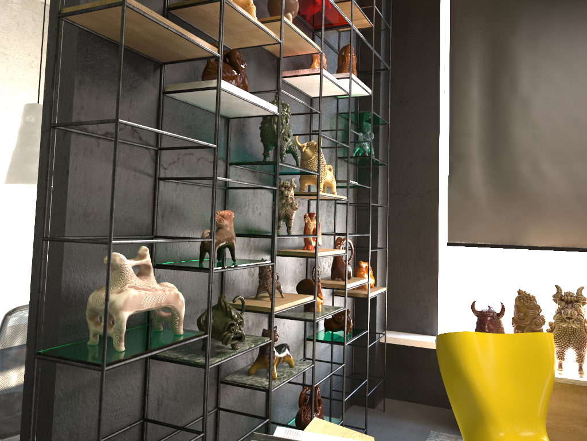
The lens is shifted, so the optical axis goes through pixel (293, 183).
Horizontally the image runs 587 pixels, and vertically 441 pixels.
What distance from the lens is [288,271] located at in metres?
3.02

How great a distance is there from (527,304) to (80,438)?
2772 mm

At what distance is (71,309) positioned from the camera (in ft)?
5.21

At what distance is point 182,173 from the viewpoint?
2.10 metres

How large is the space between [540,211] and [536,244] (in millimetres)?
260

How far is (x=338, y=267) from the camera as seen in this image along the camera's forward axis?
11.0 ft

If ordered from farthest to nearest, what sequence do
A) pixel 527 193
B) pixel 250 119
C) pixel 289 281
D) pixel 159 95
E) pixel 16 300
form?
pixel 527 193
pixel 289 281
pixel 250 119
pixel 159 95
pixel 16 300

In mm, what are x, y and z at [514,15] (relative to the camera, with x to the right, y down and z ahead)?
(1782, -1352, 4088)

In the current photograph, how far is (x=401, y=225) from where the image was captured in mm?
4356

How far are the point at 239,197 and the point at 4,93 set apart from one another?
4.08ft

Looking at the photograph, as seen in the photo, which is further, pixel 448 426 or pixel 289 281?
pixel 448 426

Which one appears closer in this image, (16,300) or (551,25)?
(16,300)

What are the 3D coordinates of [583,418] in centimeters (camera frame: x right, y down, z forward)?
(181, 147, 317)

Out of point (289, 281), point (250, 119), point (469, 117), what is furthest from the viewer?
point (469, 117)

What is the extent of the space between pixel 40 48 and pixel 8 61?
0.12m

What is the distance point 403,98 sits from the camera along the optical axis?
4.44m

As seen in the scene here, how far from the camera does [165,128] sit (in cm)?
201

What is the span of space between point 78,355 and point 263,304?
1044 millimetres

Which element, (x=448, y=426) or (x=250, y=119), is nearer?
(x=250, y=119)

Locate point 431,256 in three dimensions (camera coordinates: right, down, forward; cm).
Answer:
(115, 61, 423)

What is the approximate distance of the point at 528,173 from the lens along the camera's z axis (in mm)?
3947

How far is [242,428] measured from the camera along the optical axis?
2.53 meters

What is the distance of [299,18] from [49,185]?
2.05m
